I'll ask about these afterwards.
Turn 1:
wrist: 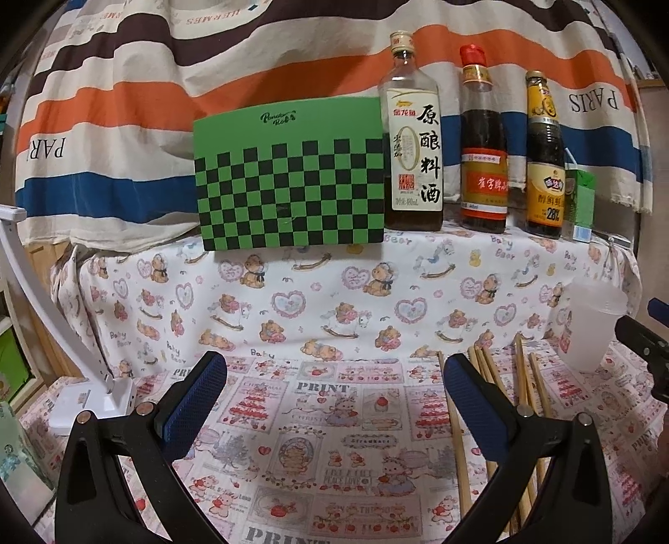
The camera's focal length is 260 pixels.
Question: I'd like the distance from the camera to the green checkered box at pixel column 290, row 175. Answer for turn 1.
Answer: About 205 millimetres from the camera.

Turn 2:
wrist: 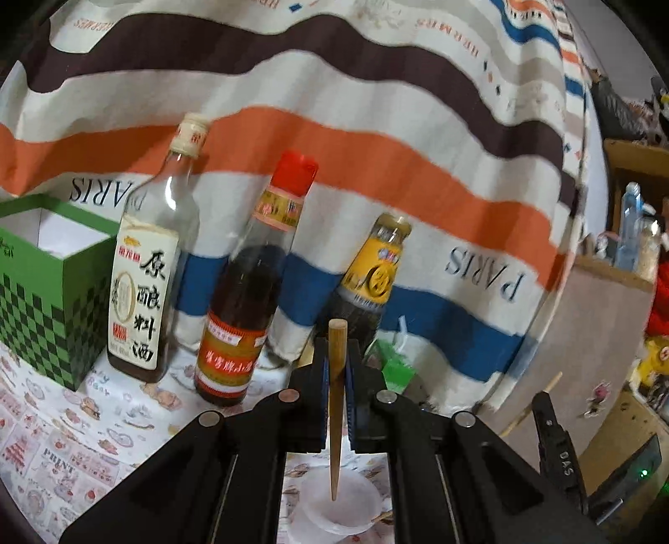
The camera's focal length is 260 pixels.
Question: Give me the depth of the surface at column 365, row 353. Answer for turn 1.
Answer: I'd estimate 295 millimetres.

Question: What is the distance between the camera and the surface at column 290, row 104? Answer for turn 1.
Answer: Somewhere near 180 millimetres.

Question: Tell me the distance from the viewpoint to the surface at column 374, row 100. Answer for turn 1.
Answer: I'd say 177 millimetres.

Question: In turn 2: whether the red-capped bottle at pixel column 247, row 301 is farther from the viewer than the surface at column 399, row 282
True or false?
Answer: False.

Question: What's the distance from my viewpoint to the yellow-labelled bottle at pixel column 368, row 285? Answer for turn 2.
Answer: I'd say 232 millimetres.

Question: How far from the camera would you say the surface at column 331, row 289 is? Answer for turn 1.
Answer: It's 265 millimetres away.

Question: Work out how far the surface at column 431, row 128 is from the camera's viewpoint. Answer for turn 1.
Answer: I'd say 229 millimetres.

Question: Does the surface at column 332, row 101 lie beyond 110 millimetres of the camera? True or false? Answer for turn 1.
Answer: True.

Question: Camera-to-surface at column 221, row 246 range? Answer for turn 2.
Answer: That's 217 millimetres.

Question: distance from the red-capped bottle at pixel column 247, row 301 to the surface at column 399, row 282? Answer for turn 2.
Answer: Around 172 millimetres, point to point.

